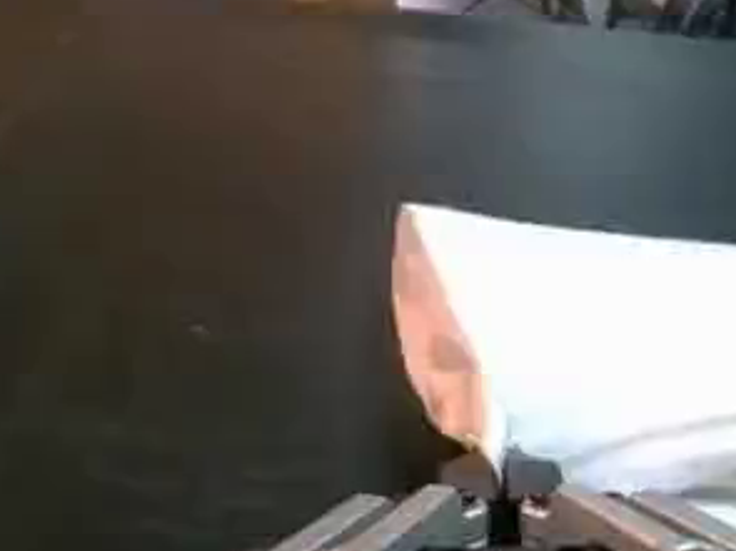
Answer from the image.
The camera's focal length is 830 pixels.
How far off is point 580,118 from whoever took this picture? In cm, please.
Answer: Close to 44.6 centimeters.
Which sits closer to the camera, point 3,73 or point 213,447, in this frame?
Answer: The nearer one is point 213,447.
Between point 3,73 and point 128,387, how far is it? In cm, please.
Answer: Somewhere around 27.3 centimeters.
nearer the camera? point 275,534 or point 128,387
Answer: The nearer one is point 275,534.
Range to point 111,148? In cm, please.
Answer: Estimated at 39.2 centimeters.
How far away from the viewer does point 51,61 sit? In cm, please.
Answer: It's 47.5 centimeters away.
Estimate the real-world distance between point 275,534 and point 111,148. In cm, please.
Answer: The distance is about 23.6 centimeters.
